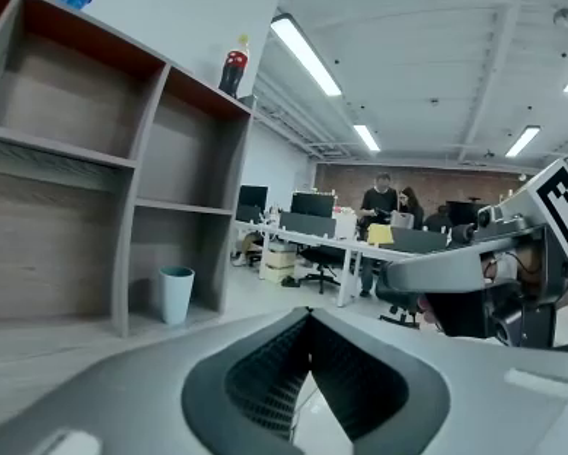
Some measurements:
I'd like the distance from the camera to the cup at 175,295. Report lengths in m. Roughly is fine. Somewhere near 0.5 metres.
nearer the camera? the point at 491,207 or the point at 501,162 The point at 491,207 is nearer the lens.
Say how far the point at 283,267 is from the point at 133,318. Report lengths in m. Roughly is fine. My estimate is 2.7 metres.
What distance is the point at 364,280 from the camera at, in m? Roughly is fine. 2.9 metres or so.
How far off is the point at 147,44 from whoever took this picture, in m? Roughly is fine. Depth: 0.4 metres.
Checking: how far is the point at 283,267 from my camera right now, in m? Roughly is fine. The point at 283,267 sits about 3.1 metres away.
